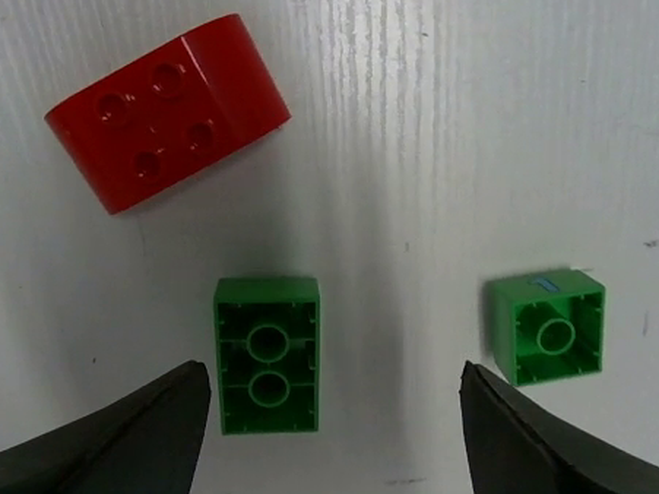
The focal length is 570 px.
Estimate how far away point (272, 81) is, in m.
0.165
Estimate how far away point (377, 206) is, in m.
0.187
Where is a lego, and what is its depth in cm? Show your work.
Pixel: (196, 100)
Endpoints: (77, 164), (263, 63)
Apparent size = sqrt((263 - 77)^2 + (164 - 63)^2) = 212 px
Physical size: about 5.9 cm
Distance from the camera = focal length * physical size / apparent size = 570 * 5.9 / 212 = 15.9 cm
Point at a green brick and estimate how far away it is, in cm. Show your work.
Pixel: (266, 317)
Endpoints: (267, 279), (267, 431)
Apparent size = 431 - 279 = 152 px
Physical size: about 4.9 cm
Distance from the camera = focal length * physical size / apparent size = 570 * 4.9 / 152 = 18.4 cm
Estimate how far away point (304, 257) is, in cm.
19.1
